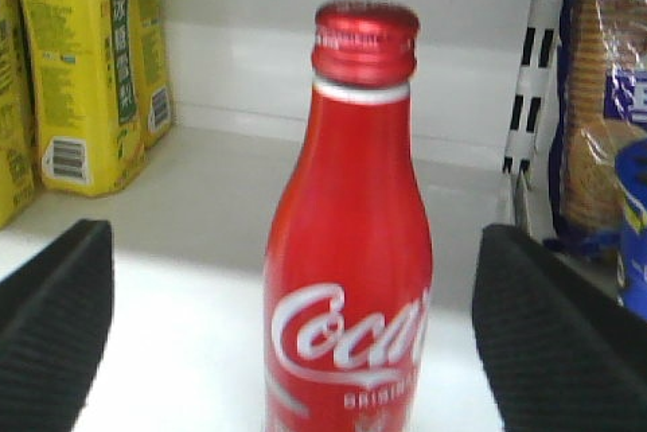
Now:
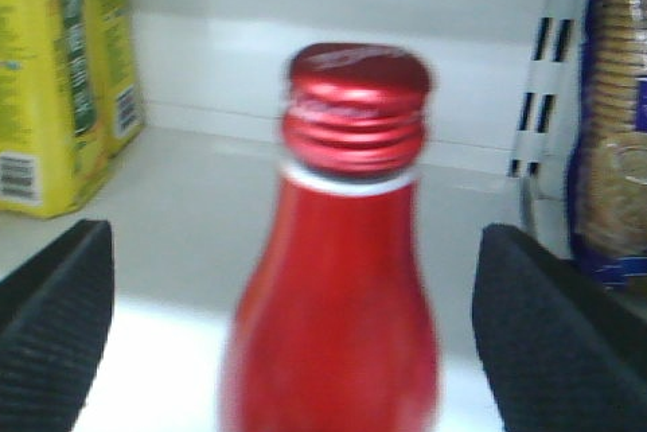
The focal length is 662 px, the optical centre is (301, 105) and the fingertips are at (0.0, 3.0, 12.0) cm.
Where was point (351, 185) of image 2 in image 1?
[363, 95]
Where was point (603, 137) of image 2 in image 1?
[578, 127]
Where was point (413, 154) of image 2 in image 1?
[409, 76]
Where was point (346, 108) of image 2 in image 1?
[360, 37]
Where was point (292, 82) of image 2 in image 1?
[321, 24]
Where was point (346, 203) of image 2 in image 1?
[360, 110]
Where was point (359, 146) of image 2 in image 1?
[370, 64]
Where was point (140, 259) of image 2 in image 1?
[175, 231]
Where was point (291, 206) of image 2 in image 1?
[319, 113]
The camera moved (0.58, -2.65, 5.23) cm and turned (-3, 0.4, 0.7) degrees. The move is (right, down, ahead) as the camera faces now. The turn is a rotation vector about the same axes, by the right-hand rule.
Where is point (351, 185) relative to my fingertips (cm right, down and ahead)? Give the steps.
In image 1: (363, 95)
Lens distortion: small
Corrected for the turn = (363, 95) rotated by (3, -0.4, -0.7) degrees = (358, 60)
Parallax in y = 60 - 185 = -125 px
Pixels from centre = 60 - 105 = -45 px
Depth = (focal length × move down - pixels from centre × move ahead) / parallax = (662 × (-2.65) - (-45) × 5.23) / (-125) = (-1754.3 - (-235.35)) / (-125) = -1518.95 / (-125) = 12.2 cm
Right of the camera = (x - centre x) × depth / focal length = (351 - 301) × 12.2 / 662 = 0.9 cm
Down from the camera = (y - centre y) × depth / focal length = (185 - 105) × 12.2 / 662 = 1.5 cm
From the fingertips = (right, down, depth) - fingertips = (0.9, 1.5, 12.2) - (0.0, 3.0, 12.0) = (0.9, -1.5, 0.2) cm
Is that point where the fingertips would close? maybe
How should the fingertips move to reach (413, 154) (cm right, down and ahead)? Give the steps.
In image 1: (409, 76)
Lens distortion: small
Corrected for the turn = (409, 76) rotated by (3, -0.4, -0.7) degrees = (404, 40)
Parallax in y = 40 - 154 = -114 px
Pixels from centre = 40 - 105 = -65 px
Depth = (focal length × move down - pixels from centre × move ahead) / parallax = (662 × (-2.65) - (-65) × 5.23) / (-114) = (-1754.3 - (-339.95)) / (-114) = -1414.35 / (-114) = 12.4 cm
Right of the camera = (x - centre x) × depth / focal length = (413 - 301) × 12.4 / 662 = 2.1 cm
Down from the camera = (y - centre y) × depth / focal length = (154 - 105) × 12.4 / 662 = 0.9 cm
From the fingertips = (right, down, depth) - fingertips = (2.1, 0.9, 12.4) - (0.0, 3.0, 12.0) = (2.1, -2.1, 0.4) cm
Is that point where the fingertips would close? no
